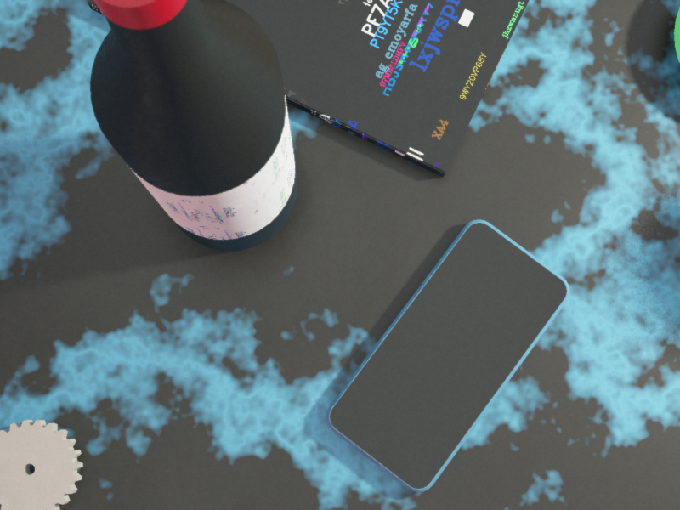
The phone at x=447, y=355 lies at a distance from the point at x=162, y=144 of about 244 mm.
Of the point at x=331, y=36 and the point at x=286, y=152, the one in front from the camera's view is the point at x=286, y=152.
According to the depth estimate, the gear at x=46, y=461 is 557 mm from the camera.
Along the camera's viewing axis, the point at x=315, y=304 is 582 mm out.
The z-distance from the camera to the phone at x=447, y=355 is 570 mm.
